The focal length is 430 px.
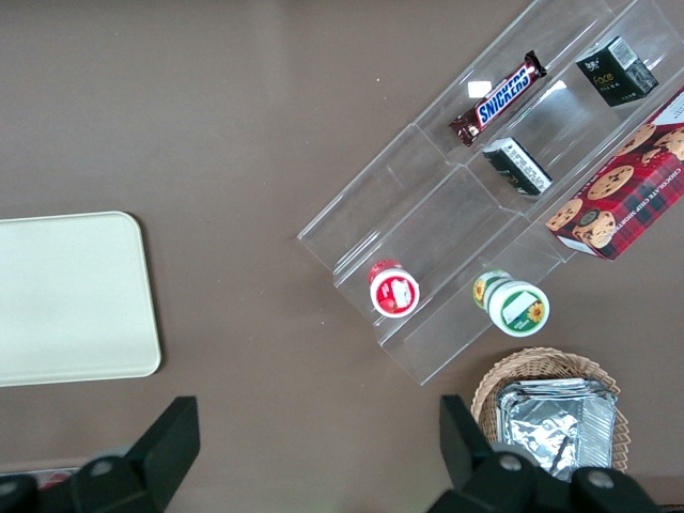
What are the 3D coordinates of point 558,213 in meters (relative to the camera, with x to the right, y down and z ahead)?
(0.256, -0.049, 0.520)

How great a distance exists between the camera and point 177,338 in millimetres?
652

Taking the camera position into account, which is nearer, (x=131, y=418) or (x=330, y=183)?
(x=330, y=183)

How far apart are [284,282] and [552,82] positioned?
452 mm

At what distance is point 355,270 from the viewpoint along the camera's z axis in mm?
603

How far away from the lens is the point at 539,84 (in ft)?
1.809

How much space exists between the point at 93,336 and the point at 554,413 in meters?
0.690

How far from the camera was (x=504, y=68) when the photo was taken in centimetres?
56.9

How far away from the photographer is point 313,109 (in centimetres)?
58.7

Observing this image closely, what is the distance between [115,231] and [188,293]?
0.136m

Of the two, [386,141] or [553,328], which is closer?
[386,141]

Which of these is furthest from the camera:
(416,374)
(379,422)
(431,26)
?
(379,422)

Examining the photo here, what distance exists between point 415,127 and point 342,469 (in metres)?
0.537

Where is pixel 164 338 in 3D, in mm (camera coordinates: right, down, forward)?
(-283, 130, 652)

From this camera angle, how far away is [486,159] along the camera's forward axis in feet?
1.905

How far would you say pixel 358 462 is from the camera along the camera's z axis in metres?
0.677

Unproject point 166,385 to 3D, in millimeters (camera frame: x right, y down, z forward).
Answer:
(-286, 207, 667)

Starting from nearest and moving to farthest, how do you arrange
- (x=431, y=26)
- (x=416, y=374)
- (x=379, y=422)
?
(x=431, y=26) < (x=416, y=374) < (x=379, y=422)

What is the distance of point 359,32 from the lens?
0.569 m

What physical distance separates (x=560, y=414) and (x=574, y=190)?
0.313 metres

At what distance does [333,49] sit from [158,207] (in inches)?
13.10

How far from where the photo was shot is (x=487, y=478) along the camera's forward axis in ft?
0.309
